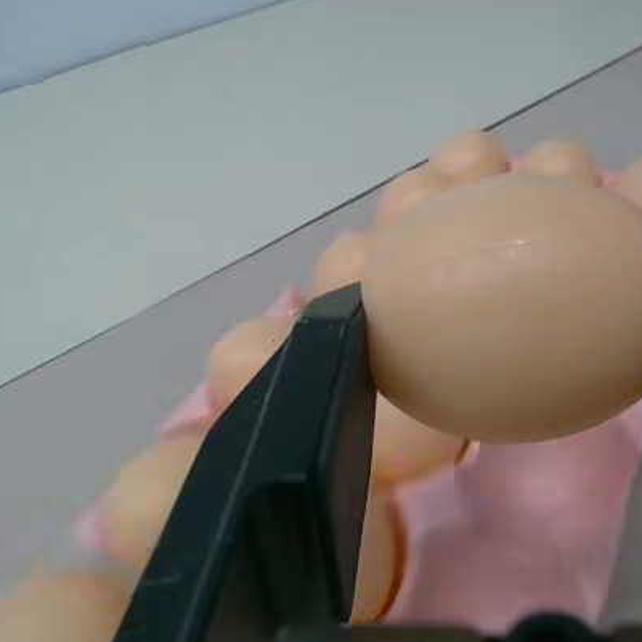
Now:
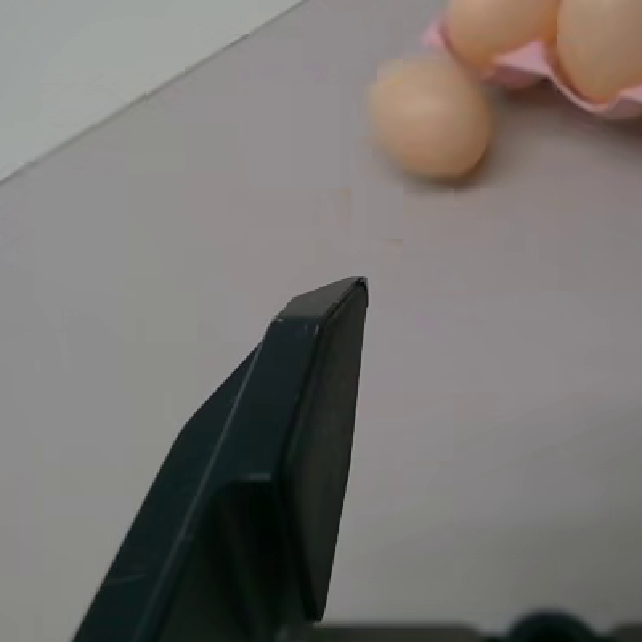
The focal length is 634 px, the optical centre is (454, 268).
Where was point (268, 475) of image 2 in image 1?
on the gripper
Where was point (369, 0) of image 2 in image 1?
[68, 409]
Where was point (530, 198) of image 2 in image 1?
out of view
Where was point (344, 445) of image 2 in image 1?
on the gripper
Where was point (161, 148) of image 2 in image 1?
out of view
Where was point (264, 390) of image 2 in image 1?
on the gripper
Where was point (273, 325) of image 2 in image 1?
on the gripper
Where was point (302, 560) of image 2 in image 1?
on the gripper
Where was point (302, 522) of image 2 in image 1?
on the gripper
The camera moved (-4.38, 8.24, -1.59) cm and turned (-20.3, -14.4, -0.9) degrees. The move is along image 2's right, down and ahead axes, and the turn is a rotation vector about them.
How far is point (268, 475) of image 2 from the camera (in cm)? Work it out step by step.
In image 1: it moves with the camera, so can't triangulate
Depth: about 6.0 cm
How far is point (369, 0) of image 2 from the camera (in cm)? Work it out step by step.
In image 1: (68, 409)
Lens distortion: too large to triangulate
Depth: about 28.5 cm
